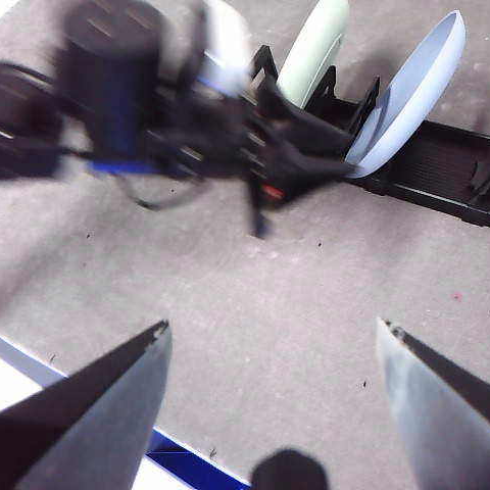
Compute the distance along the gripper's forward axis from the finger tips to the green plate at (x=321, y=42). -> 37.0 centimeters
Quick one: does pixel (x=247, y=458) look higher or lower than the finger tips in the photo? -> Lower
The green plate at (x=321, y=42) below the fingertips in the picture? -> No
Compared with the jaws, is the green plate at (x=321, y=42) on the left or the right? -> Right
